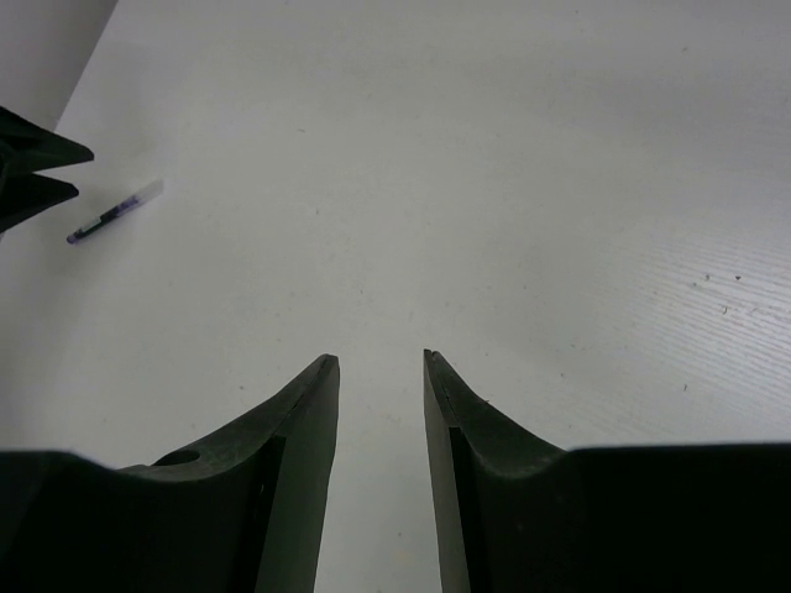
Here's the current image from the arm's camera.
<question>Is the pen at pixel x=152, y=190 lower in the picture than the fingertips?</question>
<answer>No.</answer>
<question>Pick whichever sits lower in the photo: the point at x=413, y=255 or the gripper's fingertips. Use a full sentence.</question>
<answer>In the photo, the gripper's fingertips appear lower than the point at x=413, y=255.</answer>
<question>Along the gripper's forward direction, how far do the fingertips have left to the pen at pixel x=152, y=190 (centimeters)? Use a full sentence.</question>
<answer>The forward distance from the fingertips along the approach axis to the pen is 31.3cm.</answer>
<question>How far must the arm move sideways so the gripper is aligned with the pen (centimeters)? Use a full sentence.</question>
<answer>For the fingers to line up with the pen, the hand should shift 23.7cm left.</answer>
